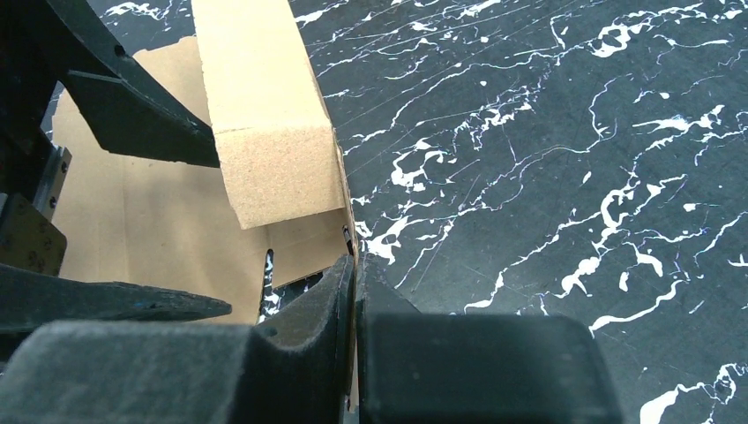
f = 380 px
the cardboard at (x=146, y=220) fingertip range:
18.1 centimetres
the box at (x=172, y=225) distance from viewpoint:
25.2 centimetres
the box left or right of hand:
left
